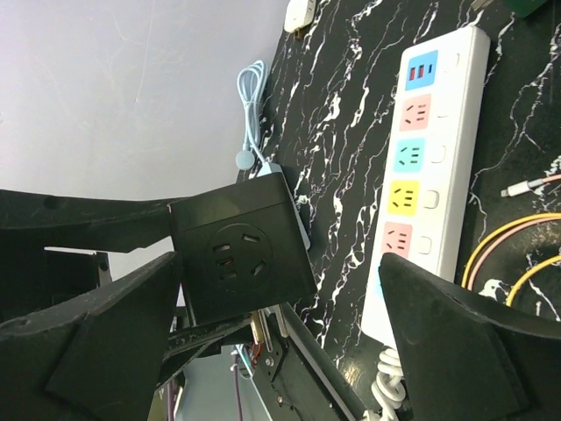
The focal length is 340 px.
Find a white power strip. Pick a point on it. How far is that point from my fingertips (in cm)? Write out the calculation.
Where the fingertips would meet: at (279, 259), depth: about 14.9 cm
White power strip: at (425, 149), depth: about 32.1 cm
Forward = object depth - fingertip depth = 32.1 - 14.9 = 17.2 cm
Right of the fingertips: about 13.4 cm
Down from the fingertips: about -8.0 cm
Straight-line distance = sqrt(forward^2 + right^2 + down^2) = sqrt(17.2^2 + 13.4^2 + (-8.0)^2) = 23.2 cm
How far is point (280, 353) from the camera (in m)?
0.516
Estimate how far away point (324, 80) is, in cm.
51.4
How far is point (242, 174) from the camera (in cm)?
71.2
